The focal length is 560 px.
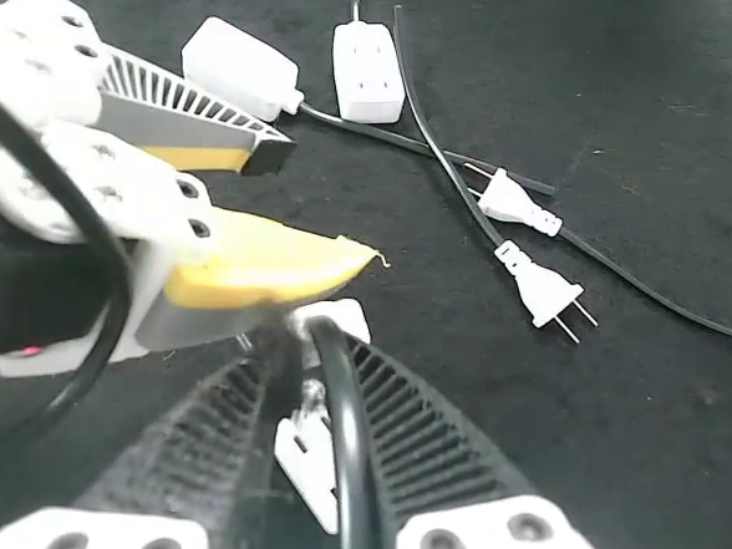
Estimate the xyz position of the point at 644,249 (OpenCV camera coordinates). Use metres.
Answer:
(0.131, -0.012, 0.271)

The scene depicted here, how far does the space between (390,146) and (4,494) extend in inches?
8.33

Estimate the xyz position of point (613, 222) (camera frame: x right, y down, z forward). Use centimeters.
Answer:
(11.9, -2.5, 27.4)

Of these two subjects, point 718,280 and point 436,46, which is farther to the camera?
point 436,46

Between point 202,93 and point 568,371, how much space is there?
18.2cm

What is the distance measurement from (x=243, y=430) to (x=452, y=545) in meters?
0.040

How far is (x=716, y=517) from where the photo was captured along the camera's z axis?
0.225 metres

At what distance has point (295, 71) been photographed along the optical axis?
0.874 ft

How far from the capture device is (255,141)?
15.4 centimetres

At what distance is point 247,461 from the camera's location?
0.090m

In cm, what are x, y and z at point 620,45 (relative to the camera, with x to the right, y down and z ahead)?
(14.4, -13.0, 32.3)

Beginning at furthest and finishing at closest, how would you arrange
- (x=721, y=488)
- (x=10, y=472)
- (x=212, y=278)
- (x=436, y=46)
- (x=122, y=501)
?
1. (x=436, y=46)
2. (x=721, y=488)
3. (x=10, y=472)
4. (x=212, y=278)
5. (x=122, y=501)

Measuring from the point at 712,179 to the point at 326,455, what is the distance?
0.239 meters

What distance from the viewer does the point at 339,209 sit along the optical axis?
258 millimetres

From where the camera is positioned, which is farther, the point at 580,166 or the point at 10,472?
the point at 580,166

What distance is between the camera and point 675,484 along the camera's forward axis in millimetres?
229

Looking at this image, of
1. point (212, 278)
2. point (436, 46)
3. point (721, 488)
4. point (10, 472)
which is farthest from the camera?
point (436, 46)

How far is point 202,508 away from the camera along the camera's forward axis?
0.260 feet

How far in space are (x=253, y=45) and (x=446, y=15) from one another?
0.116m

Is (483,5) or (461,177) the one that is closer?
(461,177)

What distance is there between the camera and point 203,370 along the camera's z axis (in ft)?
0.730

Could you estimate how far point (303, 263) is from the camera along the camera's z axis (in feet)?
0.422

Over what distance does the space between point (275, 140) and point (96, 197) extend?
0.076m
